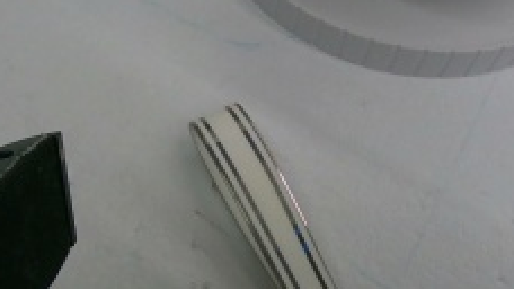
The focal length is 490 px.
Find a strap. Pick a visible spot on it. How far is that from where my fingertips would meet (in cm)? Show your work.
Where the fingertips would meet: pixel (288, 168), depth ≈ 11.2 cm
Strap: pixel (269, 222), depth ≈ 14.1 cm
Forward = object depth − fingertip depth = 14.1 − 11.2 = 2.9 cm
Right of the fingertips ≈ -0.3 cm
Down from the fingertips ≈ 1.8 cm
Distance = √(forward² + right² + down²) = √(2.9² + (-0.3)² + 1.8²) = 3.4 cm
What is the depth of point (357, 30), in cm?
18.3
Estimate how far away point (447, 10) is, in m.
0.190
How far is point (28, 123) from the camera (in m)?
0.172
